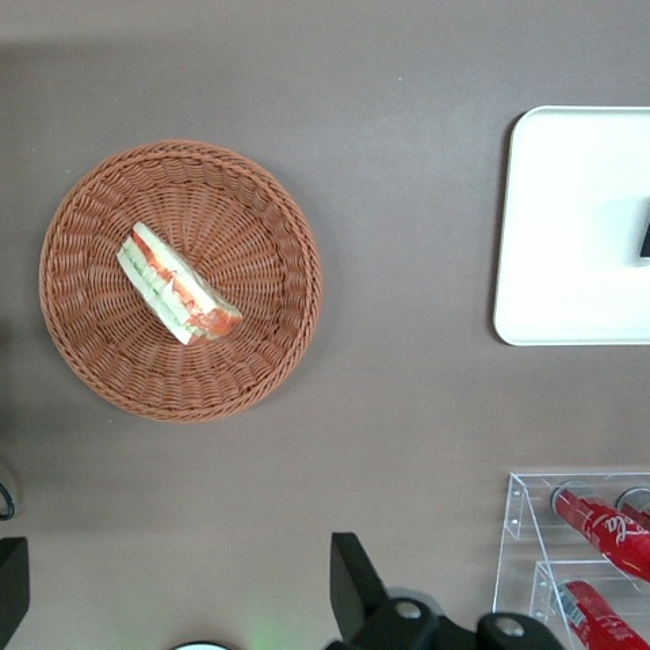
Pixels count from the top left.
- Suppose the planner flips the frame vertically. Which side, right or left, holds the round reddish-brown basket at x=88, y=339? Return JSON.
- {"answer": "left"}
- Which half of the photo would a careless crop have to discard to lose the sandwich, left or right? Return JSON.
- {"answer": "left"}
